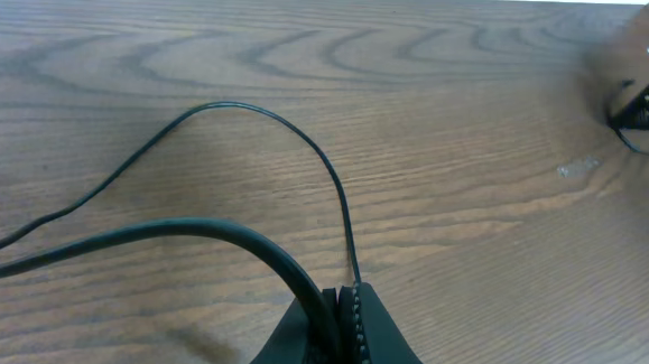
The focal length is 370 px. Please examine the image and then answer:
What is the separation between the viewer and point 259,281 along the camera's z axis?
0.975ft

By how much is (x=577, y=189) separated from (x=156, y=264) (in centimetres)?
48.0

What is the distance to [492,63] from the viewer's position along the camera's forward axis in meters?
0.507

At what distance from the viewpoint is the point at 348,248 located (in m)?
0.330

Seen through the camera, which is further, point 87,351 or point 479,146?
point 479,146

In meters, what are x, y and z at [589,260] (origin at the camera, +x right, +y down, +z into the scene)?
(0.302, 0.090, 0.402)

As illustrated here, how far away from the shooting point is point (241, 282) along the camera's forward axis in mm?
293

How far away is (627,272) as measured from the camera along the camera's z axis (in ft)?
1.348

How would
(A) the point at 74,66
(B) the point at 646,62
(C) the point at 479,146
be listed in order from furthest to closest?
(B) the point at 646,62 → (C) the point at 479,146 → (A) the point at 74,66

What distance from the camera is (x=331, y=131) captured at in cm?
37.9

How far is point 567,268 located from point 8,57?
579 millimetres

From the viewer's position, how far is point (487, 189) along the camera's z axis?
1.324 ft

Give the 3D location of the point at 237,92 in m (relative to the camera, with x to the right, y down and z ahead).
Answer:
(-0.087, -0.090, 0.367)

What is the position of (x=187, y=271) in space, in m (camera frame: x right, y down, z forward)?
(-0.105, 0.069, 0.286)

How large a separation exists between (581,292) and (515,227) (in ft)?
0.317

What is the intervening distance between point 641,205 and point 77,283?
63.5cm

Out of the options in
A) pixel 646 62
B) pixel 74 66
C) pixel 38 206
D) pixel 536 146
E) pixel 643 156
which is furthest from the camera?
pixel 646 62

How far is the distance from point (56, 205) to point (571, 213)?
1.707 feet

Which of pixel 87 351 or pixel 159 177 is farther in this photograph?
pixel 159 177

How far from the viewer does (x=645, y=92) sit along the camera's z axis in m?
0.467

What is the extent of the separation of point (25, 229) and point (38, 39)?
0.179 metres

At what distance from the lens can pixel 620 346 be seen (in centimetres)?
36.5

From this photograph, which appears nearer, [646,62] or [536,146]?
[536,146]
